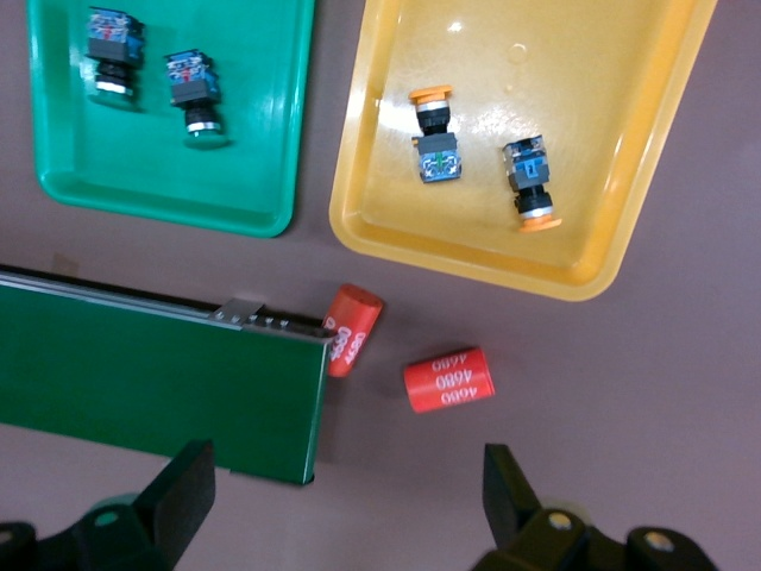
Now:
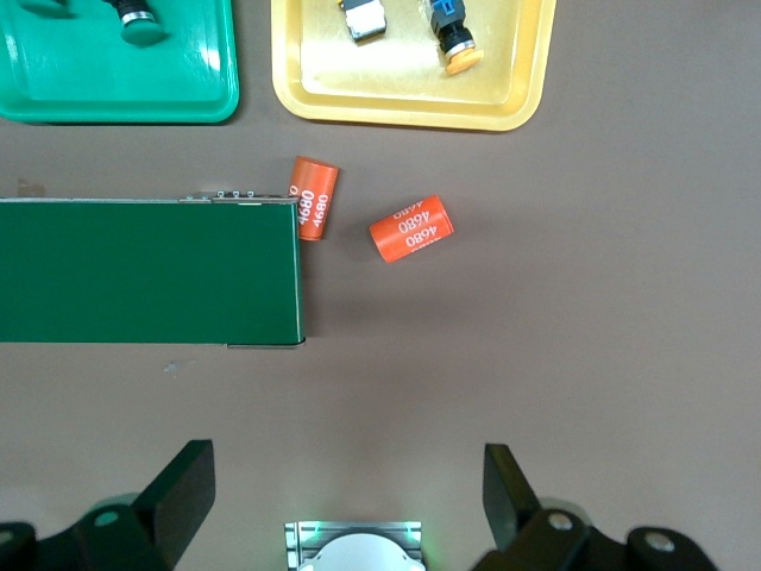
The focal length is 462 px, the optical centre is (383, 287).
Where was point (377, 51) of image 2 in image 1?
[447, 195]
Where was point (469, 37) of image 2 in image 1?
[548, 203]
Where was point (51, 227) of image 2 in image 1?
[73, 322]
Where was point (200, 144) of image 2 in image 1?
[243, 252]
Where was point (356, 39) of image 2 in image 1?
[426, 181]
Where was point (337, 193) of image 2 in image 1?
[376, 327]
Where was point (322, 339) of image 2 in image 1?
[333, 467]
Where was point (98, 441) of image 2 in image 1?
hidden
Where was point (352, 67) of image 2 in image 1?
[417, 207]
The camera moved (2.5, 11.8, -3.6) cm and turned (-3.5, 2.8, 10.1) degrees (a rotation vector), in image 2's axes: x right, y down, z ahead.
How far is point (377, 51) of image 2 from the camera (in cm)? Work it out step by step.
Match in image 1: (447, 195)
Lens distortion: small
With the camera's turn undone = (447, 195) rotated by (3.5, -2.8, -10.1) degrees = (405, 158)
Parallax in y = 158 − 51 = 107 px
Pixels from centre = 158 − 287 = -129 px
Depth = (focal length × move down − pixels from centre × move ahead) / parallax = (462 × 11.8 − (-129) × (-3.6)) / 107 = (5451.6 − 464.4) / 107 = 4987.2 / 107 = 46.6 cm
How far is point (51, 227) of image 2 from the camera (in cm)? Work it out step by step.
Match in image 1: (73, 322)
Lens distortion: small
With the camera's turn undone = (73, 322) rotated by (3.5, -2.8, -10.1) degrees = (50, 352)
Parallax in y = 352 − 227 = 125 px
Pixels from centre = 352 − 287 = 65 px
Depth = (focal length × move down − pixels from centre × move ahead) / parallax = (462 × 11.8 − 65 × (-3.6)) / 125 = (5451.6 − (-234)) / 125 = 5685.6 / 125 = 45.5 cm
